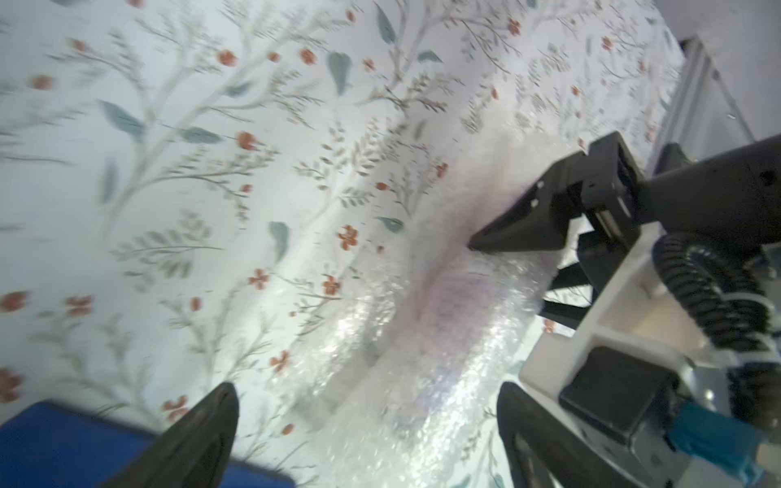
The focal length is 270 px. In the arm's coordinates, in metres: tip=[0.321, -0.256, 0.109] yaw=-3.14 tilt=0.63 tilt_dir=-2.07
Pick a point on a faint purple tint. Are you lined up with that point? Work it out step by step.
Faint purple tint: pixel (454, 296)
Going straight down, the gripper lands at: (323, 330)
Offset right in the picture ≈ 0.105 m
Offset up in the picture ≈ 0.019 m
Picture right, in the arm's axes = (cos(yaw), sin(yaw)) = (cos(-3.14), sin(-3.14)) = (-1.000, -0.002)
Picture up, in the arm's axes = (-sin(yaw), cos(yaw)) = (0.002, -1.000)
Move = offset right * picture right + offset up * picture up = 0.105 * (-1.000, -0.002) + 0.019 * (0.002, -1.000) = (-0.105, -0.019) m
Target = tip + move = (0.321, -0.256) + (-0.105, -0.019) = (0.216, -0.275) m
Length of the move = sqrt((-0.105)^2 + (-0.019)^2) = 0.107 m
Lined up (within 0.02 m)? 0.107 >= 0.02, so no
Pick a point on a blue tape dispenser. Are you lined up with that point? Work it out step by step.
Blue tape dispenser: pixel (63, 443)
Going straight down, the gripper lands at: (323, 330)
Offset right in the picture ≈ -0.133 m
Offset up in the picture ≈ -0.042 m
Picture right, in the arm's axes = (cos(yaw), sin(yaw)) = (cos(-3.14), sin(-3.14)) = (-1.000, -0.002)
Picture up, in the arm's axes = (-sin(yaw), cos(yaw)) = (0.002, -1.000)
Move = offset right * picture right + offset up * picture up = -0.133 * (-1.000, -0.002) + (-0.042) * (0.002, -1.000) = (0.133, 0.042) m
Target = tip + move = (0.321, -0.256) + (0.133, 0.042) = (0.454, -0.214) m
Length of the move = sqrt(0.133^2 + 0.042^2) = 0.139 m
Lined up (within 0.02 m)? 0.139 >= 0.02, so no
